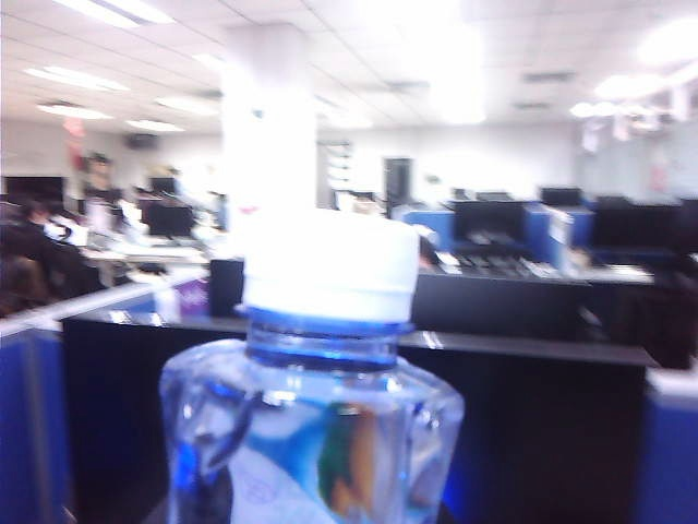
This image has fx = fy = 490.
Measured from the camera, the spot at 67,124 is 6.57 m away.
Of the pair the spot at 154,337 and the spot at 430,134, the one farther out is the spot at 430,134.
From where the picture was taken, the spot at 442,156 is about 6.65 m away.
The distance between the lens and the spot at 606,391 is 0.48 m.
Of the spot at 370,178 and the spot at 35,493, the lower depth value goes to the spot at 35,493.
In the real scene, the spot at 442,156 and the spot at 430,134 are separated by 0.33 m, point to point.
